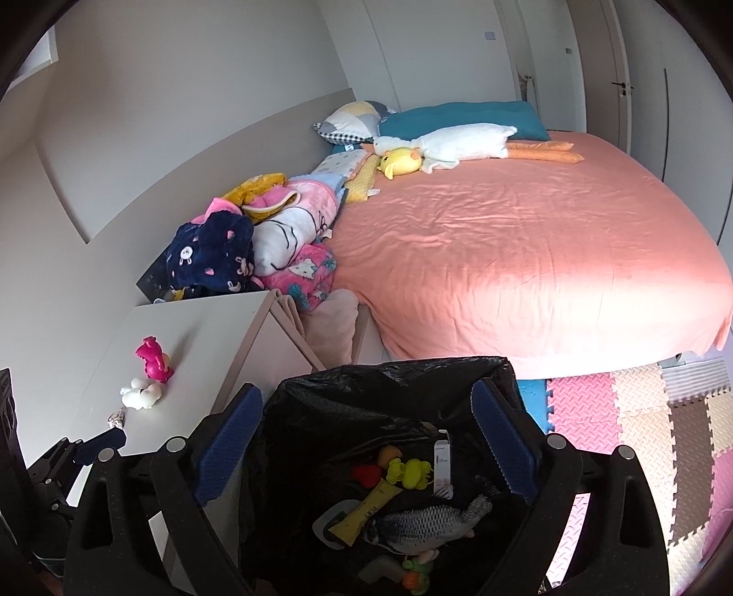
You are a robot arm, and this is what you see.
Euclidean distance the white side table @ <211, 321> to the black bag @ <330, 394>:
20.7 centimeters
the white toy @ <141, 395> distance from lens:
27.1 centimeters
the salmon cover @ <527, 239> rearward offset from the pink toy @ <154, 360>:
42.5 centimeters
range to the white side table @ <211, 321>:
37.2 centimeters
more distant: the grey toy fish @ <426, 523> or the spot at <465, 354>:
the spot at <465, 354>
